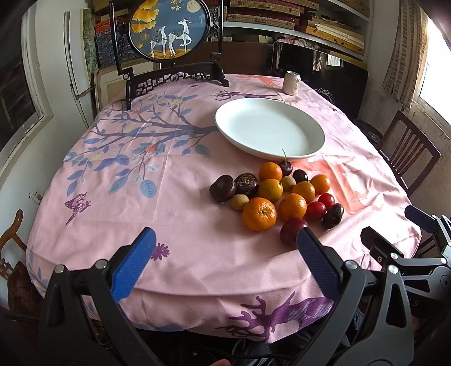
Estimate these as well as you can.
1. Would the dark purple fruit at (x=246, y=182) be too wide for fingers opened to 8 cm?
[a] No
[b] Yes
a
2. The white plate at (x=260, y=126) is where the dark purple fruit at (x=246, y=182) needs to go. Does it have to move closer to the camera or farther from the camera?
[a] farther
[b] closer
a
